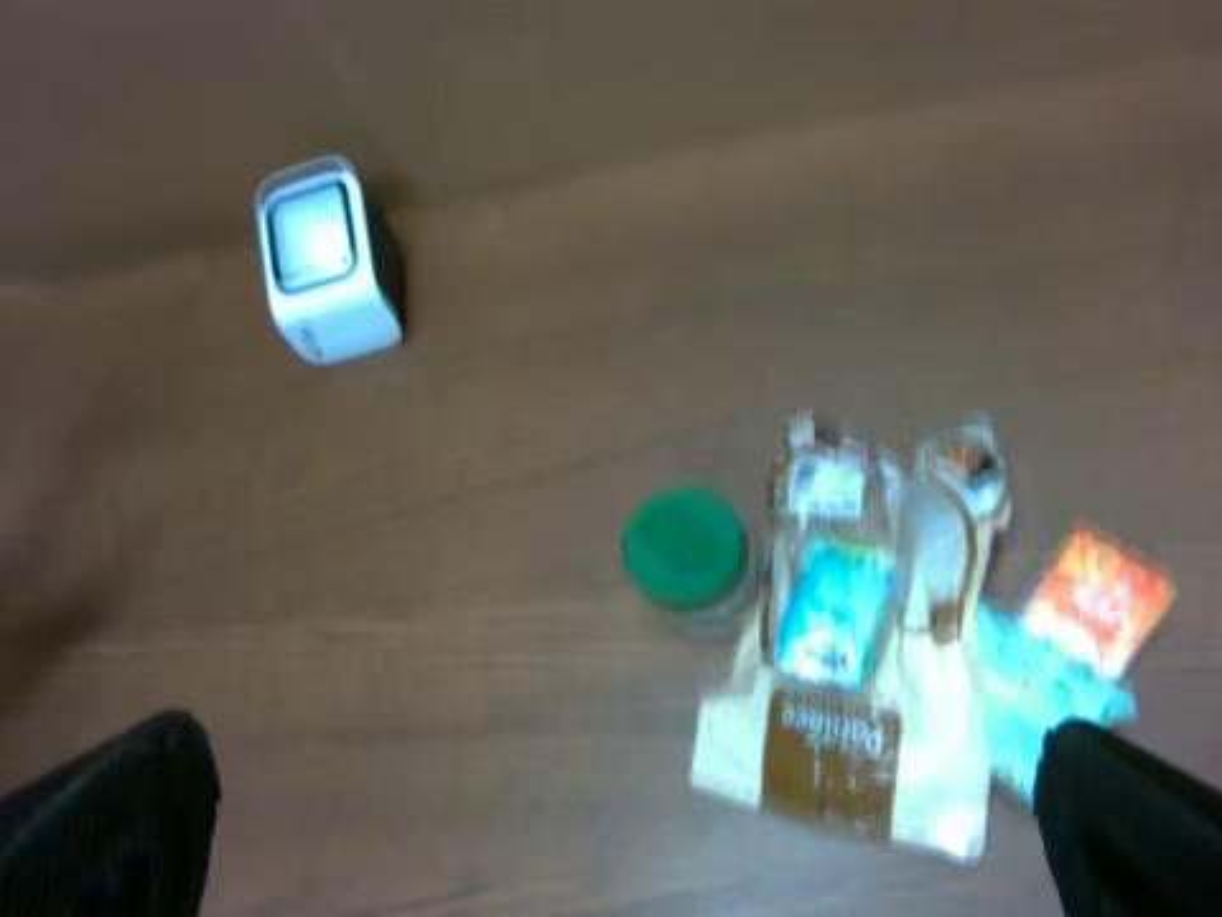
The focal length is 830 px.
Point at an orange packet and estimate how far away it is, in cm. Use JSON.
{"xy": [1101, 607], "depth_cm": 41.5}
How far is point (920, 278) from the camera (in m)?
0.57
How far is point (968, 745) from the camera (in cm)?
40.2
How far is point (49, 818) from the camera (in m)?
0.07
